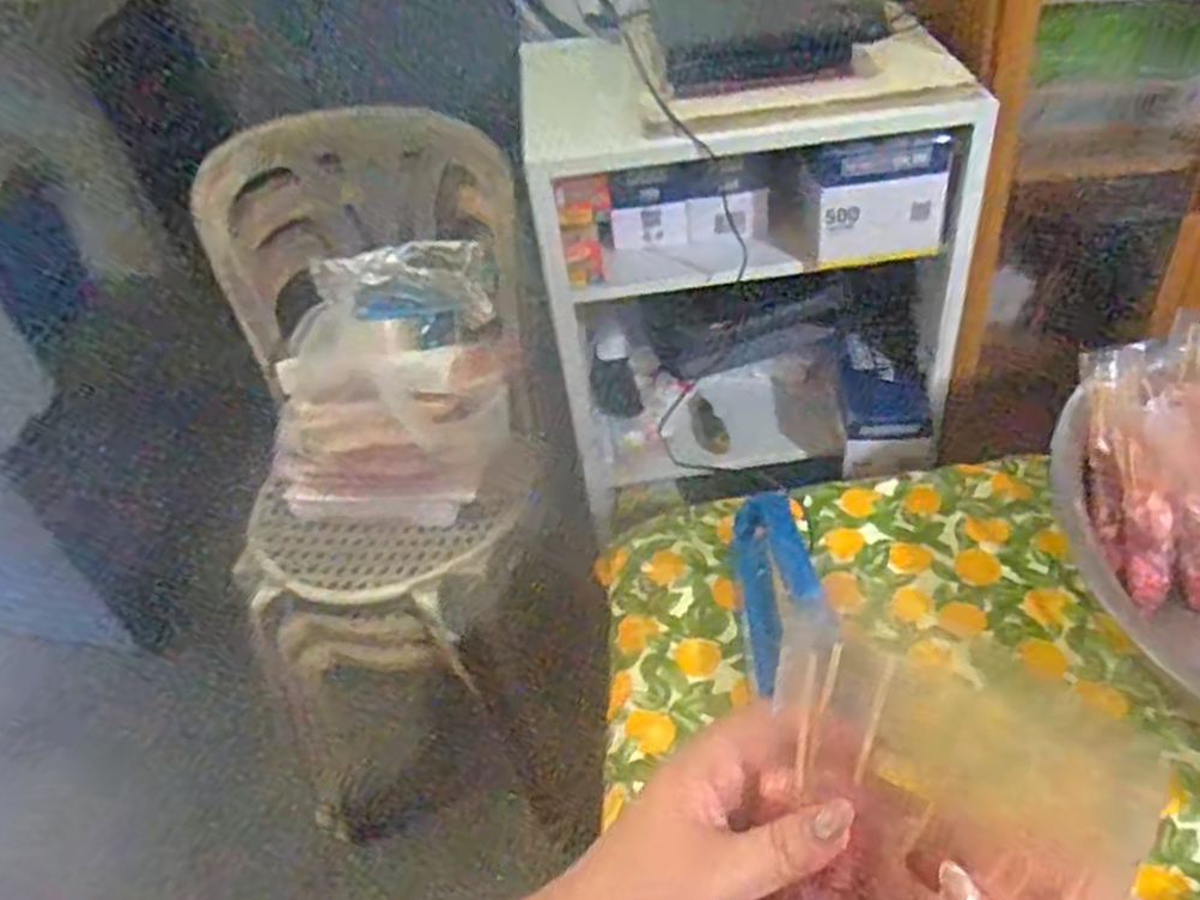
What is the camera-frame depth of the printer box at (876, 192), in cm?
101.1
